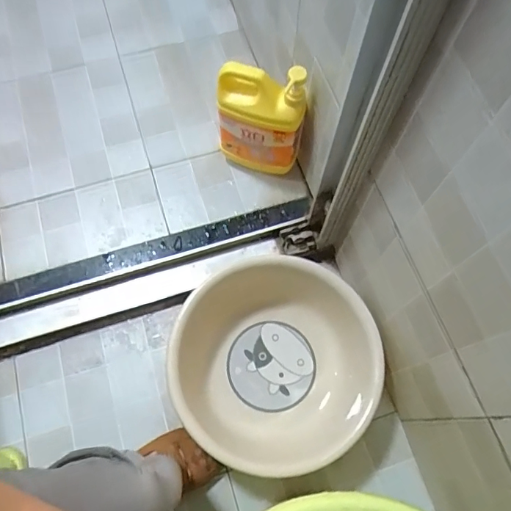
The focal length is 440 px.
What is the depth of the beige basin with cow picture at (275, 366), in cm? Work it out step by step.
Opposite edges: (275, 255), (275, 478)
Real size ≈ 35.9 cm
Size in pixels = 478 - 255 = 223 px
Depth = focal length · real size / size in pixels = 440 · 35.9 / 223 = 70.8 cm
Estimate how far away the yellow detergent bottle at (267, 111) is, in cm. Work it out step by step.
Opposite edges: (261, 69), (261, 172)
Real size ≈ 18.6 cm
Size in pixels = 172 - 69 = 103 px
Depth = focal length · real size / size in pixels = 440 · 18.6 / 103 = 79.5 cm
